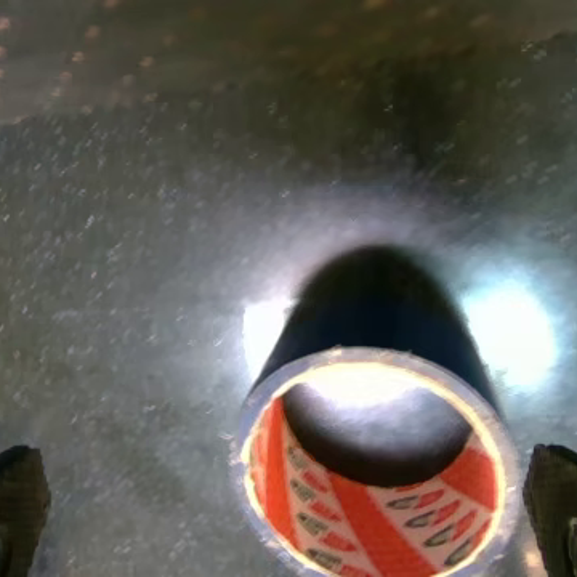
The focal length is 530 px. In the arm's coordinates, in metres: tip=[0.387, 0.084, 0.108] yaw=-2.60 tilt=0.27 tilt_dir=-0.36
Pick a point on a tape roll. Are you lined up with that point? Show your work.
Tape roll: at (379, 465)
Spot straight below the gripper: (339, 324)
Offset right in the image ≈ 0.011 m
Offset up in the image ≈ -0.072 m
Image right, in the arm's axes = (cos(yaw), sin(yaw)) = (cos(-2.60), sin(-2.60)) = (-0.857, -0.516)
Image up, in the arm's axes = (-sin(yaw), cos(yaw)) = (0.516, -0.857)
Move = offset right × image right + offset up × image up = 0.011 × (-0.857, -0.516) + (-0.072) × (0.516, -0.857) = (-0.047, 0.056) m
Target = tip + move = (0.387, 0.084) + (-0.047, 0.056) = (0.340, 0.140) m
Distance to move = √((-0.047)² + 0.056²) = 0.073 m
Lined up (within 0.02 m)? 0.073 ≥ 0.02, so no
